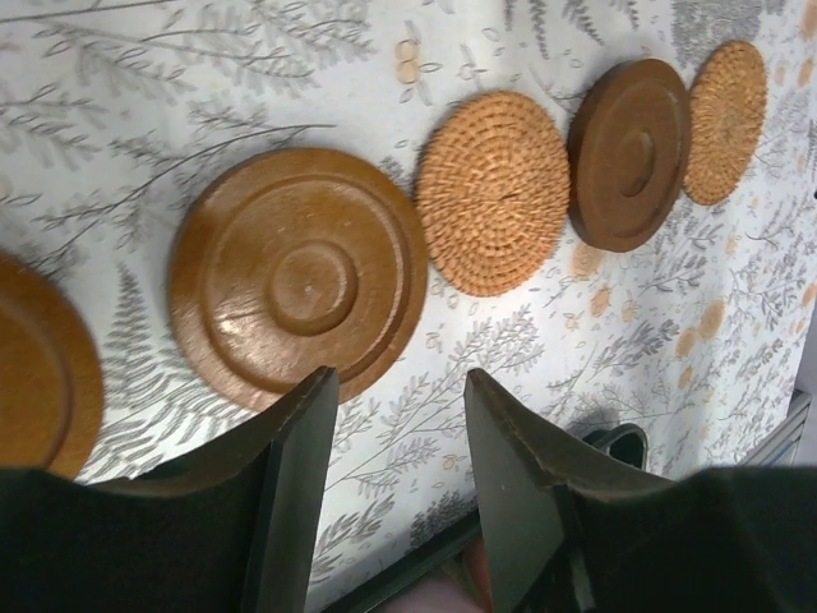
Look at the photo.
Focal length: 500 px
[request] How far are the pincers' tips from the brown ringed coaster at (628, 143)?
[reply] about 221 mm
[request] How far forward until the jaws are level with the woven coaster at (730, 86)?
[reply] about 247 mm
[request] What lateral offset separates the wooden coaster at (299, 268) from the gripper's fingertips?
[reply] left 41 mm
